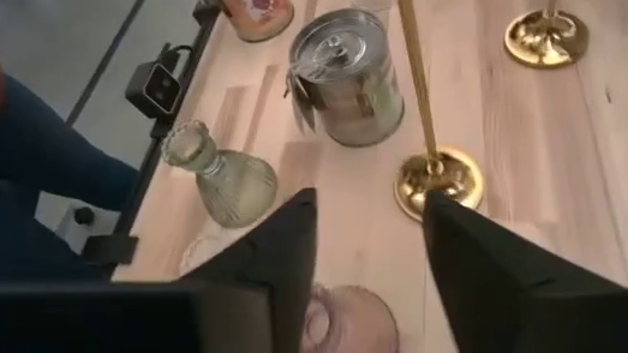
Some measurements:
To center the gripper on the tall gold candlestick at (x=441, y=181), go left or right?
=> right
what's the forward distance to the tall gold candlestick at (x=441, y=181) from the fingertips along the gripper's pointing direction
=> roughly 171 mm
How far in front of the tool tip does the pink holder at (x=352, y=323) sit along the gripper's pointing direction, ignoring sideways offset?
=> roughly 104 mm
To have my jaws aim straight at the pink holder at (x=352, y=323), which way in my camera view: up or down?
=> down
